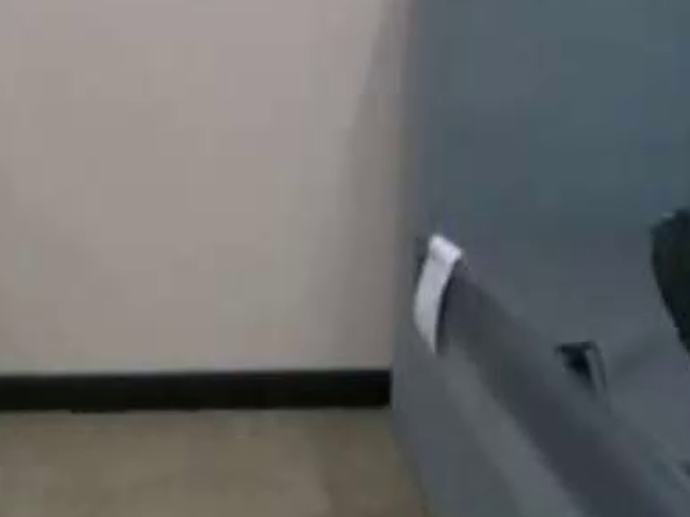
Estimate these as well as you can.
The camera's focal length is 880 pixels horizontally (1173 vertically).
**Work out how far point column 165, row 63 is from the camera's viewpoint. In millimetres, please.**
~1267 mm.

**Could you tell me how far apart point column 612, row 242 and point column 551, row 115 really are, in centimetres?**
~18.1 cm.

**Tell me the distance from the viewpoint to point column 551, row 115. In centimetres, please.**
~121.9 cm.

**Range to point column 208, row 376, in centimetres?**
~136.7 cm.

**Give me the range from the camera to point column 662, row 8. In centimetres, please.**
~122.1 cm.

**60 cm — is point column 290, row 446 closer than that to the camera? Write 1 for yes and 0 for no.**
0

